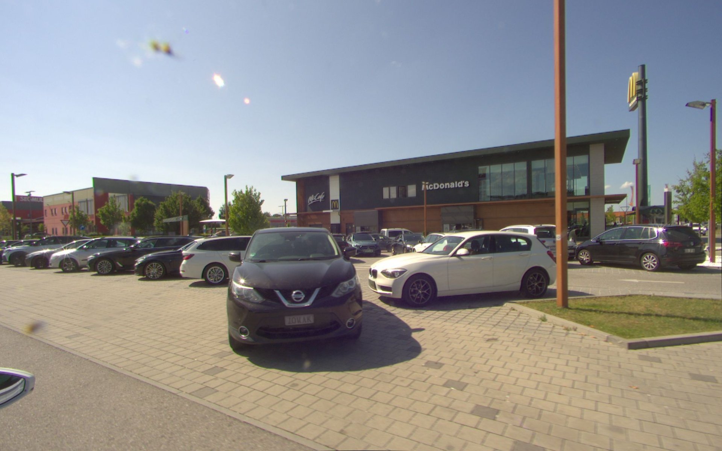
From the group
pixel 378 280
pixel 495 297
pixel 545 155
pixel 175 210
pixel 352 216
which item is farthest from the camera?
pixel 352 216

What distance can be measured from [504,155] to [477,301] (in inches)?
1341

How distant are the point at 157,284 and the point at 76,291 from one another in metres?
2.02

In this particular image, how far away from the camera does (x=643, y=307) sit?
22.0 feet

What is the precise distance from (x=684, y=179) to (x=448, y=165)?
873 inches

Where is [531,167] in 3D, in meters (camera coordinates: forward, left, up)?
(37.04, -17.01, 6.22)

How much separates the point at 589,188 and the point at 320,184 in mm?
32200

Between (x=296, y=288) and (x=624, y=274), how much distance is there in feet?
40.6

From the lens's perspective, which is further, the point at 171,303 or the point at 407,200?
the point at 407,200

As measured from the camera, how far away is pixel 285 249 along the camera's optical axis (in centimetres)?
699

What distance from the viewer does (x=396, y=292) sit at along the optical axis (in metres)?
7.28

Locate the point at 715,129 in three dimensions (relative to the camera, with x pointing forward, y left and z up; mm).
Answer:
(13726, -13177, 3692)

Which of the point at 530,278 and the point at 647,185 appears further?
the point at 647,185

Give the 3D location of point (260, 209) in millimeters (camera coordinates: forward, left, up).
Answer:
(29078, 7963, 1711)

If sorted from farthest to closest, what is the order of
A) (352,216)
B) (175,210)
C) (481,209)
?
1. (352,216)
2. (175,210)
3. (481,209)

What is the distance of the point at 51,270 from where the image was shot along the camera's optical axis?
17431 mm

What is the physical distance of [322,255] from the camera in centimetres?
675

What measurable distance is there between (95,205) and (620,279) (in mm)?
82336

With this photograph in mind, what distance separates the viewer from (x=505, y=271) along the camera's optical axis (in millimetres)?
7769

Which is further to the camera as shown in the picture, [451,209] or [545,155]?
[451,209]

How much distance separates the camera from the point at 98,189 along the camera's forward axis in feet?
229

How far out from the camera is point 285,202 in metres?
50.6

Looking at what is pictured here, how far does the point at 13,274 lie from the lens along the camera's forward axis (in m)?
15.7
